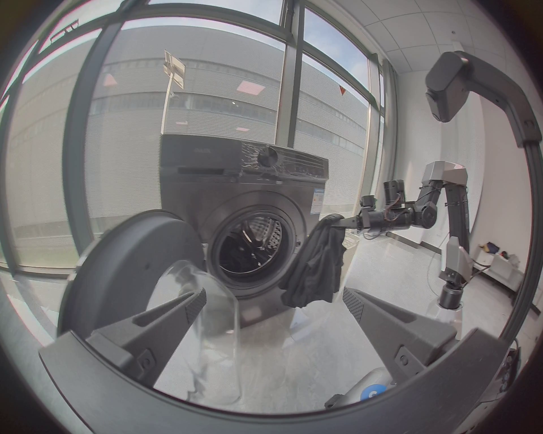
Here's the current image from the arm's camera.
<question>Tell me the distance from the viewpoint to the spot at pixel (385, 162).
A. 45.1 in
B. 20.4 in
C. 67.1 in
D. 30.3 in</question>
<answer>C.</answer>
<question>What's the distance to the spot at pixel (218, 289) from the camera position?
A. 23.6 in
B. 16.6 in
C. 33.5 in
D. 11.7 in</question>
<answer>D.</answer>
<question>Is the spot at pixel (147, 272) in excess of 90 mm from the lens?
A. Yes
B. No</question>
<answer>A.</answer>
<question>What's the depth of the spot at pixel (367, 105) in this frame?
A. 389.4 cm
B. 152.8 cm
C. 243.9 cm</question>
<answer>B.</answer>
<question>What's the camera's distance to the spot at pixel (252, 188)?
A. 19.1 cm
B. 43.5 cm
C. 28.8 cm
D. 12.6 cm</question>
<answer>B.</answer>
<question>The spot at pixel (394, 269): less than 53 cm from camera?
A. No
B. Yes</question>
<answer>A.</answer>
